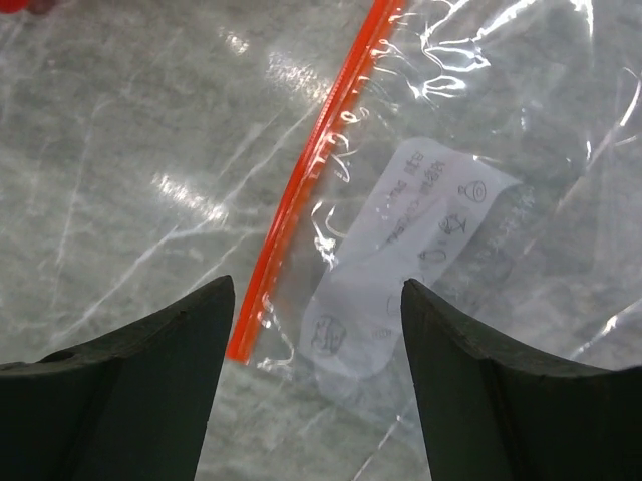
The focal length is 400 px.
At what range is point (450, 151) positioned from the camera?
189mm

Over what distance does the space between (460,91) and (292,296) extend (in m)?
0.13

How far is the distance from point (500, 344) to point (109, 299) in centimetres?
21.4

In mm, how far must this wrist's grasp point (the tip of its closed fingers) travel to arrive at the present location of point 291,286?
65

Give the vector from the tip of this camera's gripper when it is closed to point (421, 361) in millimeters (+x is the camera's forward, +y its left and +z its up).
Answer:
(-34, -33, -18)

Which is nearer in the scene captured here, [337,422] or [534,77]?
[534,77]

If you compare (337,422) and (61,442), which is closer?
(61,442)

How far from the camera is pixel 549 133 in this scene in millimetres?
183

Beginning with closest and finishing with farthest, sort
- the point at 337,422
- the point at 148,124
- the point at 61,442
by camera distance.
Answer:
the point at 61,442
the point at 148,124
the point at 337,422

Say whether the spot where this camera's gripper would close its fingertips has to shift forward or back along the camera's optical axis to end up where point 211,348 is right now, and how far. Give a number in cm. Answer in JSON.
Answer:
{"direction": "back", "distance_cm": 2.8}

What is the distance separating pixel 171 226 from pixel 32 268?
9.0cm

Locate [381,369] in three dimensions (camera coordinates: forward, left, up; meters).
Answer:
(0.217, -0.029, -0.072)

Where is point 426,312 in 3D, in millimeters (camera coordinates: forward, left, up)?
(109, -27, -20)

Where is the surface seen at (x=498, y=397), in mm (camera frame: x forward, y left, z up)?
(63, -27, -26)

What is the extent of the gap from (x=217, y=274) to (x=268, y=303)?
0.03 m

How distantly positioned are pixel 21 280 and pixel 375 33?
0.781 feet

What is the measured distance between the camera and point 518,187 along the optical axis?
0.623 ft

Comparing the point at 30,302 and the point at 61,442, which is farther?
the point at 30,302

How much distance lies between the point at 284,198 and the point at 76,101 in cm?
11.9

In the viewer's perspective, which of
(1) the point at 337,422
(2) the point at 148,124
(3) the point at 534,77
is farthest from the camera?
(1) the point at 337,422

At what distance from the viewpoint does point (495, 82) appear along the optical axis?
0.18 metres

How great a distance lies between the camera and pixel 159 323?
0.10m

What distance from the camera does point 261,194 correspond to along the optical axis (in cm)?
20.3

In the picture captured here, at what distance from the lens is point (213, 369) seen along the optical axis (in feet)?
0.41

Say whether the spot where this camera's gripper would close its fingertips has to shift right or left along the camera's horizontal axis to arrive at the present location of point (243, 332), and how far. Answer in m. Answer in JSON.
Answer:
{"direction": "left", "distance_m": 0.042}

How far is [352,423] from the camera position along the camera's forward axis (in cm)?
22.6

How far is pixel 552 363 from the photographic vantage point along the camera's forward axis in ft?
0.24
